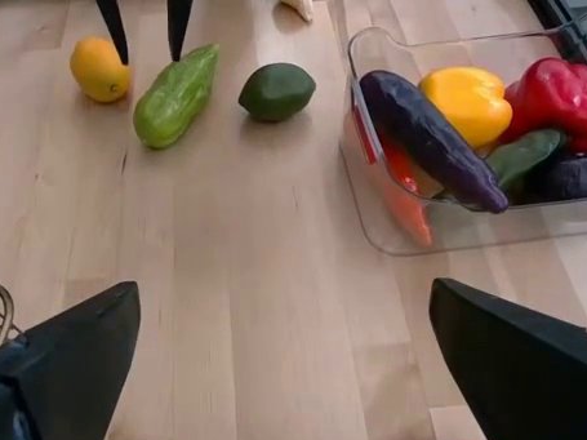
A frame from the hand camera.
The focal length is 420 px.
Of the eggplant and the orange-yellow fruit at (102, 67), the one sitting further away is the orange-yellow fruit.
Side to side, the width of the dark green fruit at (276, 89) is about 6.8 centimeters.
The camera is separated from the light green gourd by 40.0 centimeters.
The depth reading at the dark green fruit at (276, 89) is 39.7 centimeters.
